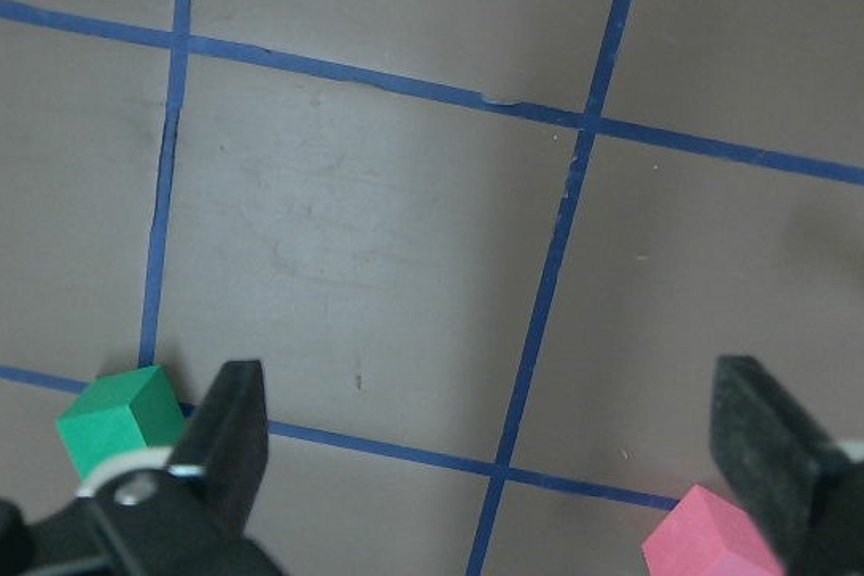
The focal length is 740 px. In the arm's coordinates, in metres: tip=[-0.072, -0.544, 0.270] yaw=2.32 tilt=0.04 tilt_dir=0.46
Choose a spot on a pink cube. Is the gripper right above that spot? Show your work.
Pink cube: at (705, 537)
Going straight down, the gripper lands at: (471, 139)
Gap right in the picture: about 0.140 m
Gap up in the picture: about -0.239 m
Picture right, in the arm's axes = (cos(yaw), sin(yaw)) = (cos(2.32), sin(2.32)) = (-0.681, 0.732)
Picture up, in the arm's axes = (-sin(yaw), cos(yaw)) = (-0.732, -0.681)
Move = gap right * picture right + gap up * picture up = 0.140 * (-0.681, 0.732) + (-0.239) * (-0.732, -0.681) = (0.080, 0.265) m
Target = tip + move = (-0.072, -0.544) + (0.080, 0.265) = (0.008, -0.279) m
Length of the move = sqrt(0.080^2 + 0.265^2) = 0.277 m
Lined up (within 0.02 m)? 0.277 >= 0.02, so no
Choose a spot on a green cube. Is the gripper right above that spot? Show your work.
Green cube: at (129, 409)
Going straight down, the gripper lands at: (471, 139)
Gap right in the picture: about -0.201 m
Gap up in the picture: about -0.150 m
Picture right, in the arm's axes = (cos(yaw), sin(yaw)) = (cos(2.32), sin(2.32)) = (-0.681, 0.732)
Picture up, in the arm's axes = (-sin(yaw), cos(yaw)) = (-0.732, -0.681)
Move = gap right * picture right + gap up * picture up = -0.201 * (-0.681, 0.732) + (-0.150) * (-0.732, -0.681) = (0.247, -0.045) m
Target = tip + move = (-0.072, -0.544) + (0.247, -0.045) = (0.175, -0.589) m
Length of the move = sqrt(0.247^2 + (-0.045)^2) = 0.251 m
Lined up (within 0.02 m)? 0.251 >= 0.02, so no
